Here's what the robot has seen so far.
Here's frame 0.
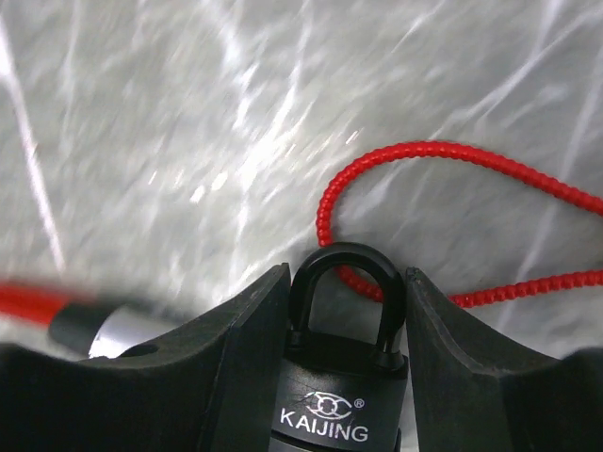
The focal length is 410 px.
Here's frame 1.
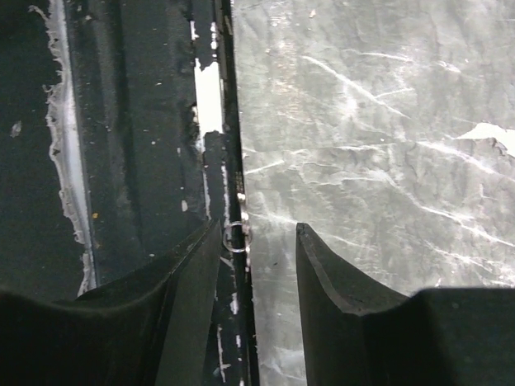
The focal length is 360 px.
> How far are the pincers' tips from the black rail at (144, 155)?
Approximately 5.9 centimetres.
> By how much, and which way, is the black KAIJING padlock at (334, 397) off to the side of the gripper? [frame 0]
Something like 0.4 centimetres left.
